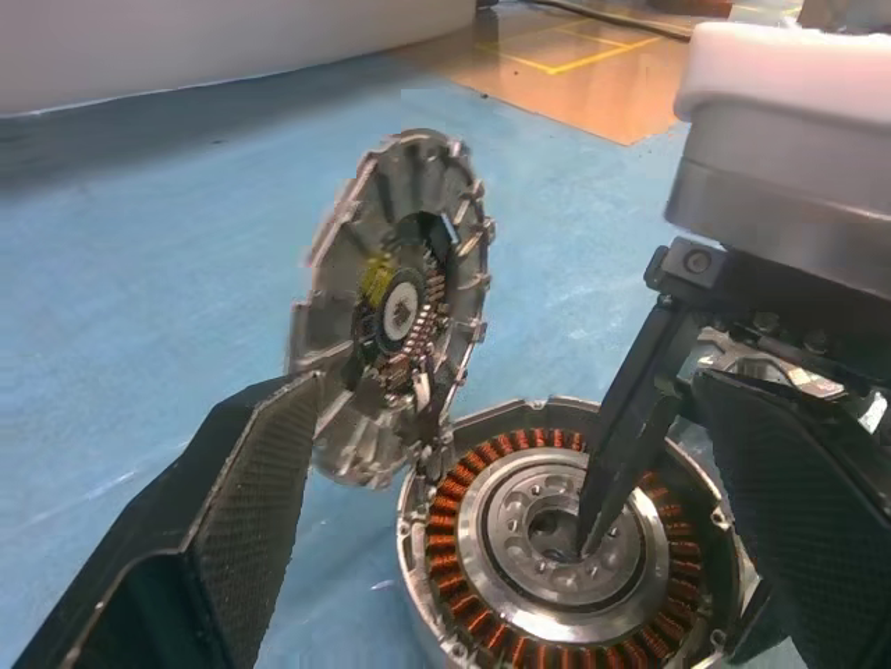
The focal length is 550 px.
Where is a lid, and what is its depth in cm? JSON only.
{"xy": [387, 326], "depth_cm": 13.8}
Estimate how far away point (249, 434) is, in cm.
7.3
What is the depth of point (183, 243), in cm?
32.0
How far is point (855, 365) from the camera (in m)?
0.11
